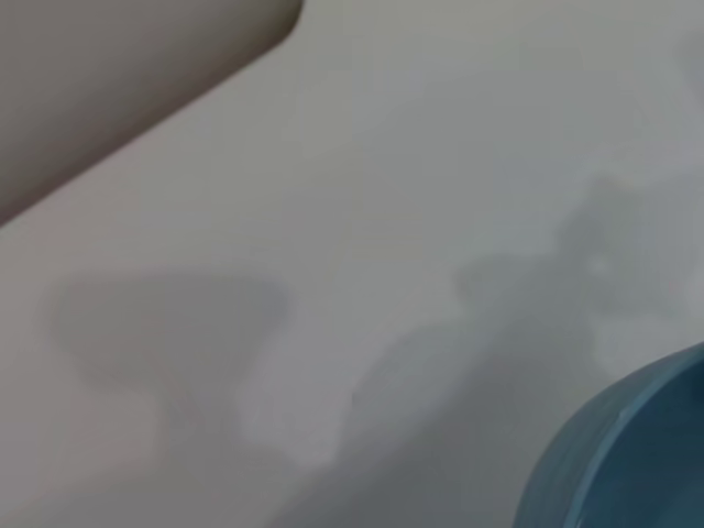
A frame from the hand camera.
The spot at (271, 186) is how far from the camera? 0.351 m
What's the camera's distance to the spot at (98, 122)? 0.377 m
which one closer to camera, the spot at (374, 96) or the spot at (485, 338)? the spot at (485, 338)
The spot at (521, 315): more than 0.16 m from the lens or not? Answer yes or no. yes
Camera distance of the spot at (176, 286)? 0.322 m
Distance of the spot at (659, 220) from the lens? 0.369 m
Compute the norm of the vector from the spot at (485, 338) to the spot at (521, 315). 0.024 m
